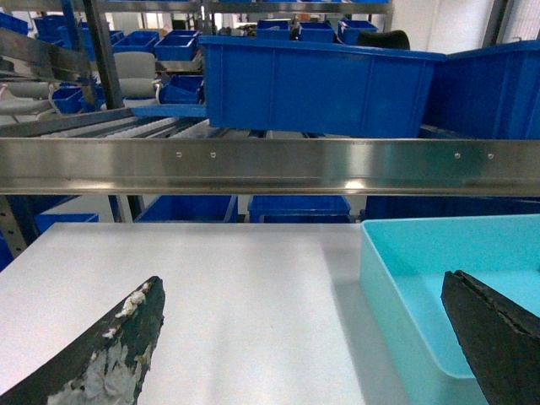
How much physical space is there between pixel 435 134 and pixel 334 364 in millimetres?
518

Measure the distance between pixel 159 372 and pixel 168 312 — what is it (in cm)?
9.1

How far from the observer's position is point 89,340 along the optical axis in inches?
2.85

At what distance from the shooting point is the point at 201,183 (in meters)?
0.56

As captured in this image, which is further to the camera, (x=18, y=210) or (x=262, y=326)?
(x=18, y=210)

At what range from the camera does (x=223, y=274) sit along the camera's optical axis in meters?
0.53

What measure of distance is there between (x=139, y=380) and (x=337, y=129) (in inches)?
26.59

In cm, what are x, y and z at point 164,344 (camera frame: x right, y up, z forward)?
(-13.6, -16.3, 41.1)

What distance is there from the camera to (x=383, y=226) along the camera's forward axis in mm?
471

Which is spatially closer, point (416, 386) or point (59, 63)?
point (416, 386)

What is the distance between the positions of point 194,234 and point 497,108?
1.872ft

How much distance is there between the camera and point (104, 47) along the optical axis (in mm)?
1129

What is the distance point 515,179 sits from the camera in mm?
583

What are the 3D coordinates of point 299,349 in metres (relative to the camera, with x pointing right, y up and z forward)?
(0.026, -0.166, 0.404)

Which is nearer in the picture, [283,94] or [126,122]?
[283,94]

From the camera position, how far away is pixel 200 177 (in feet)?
1.81

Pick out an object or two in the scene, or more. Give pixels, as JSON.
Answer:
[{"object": "bin", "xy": [439, 278]}]

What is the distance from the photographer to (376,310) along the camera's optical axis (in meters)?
0.43
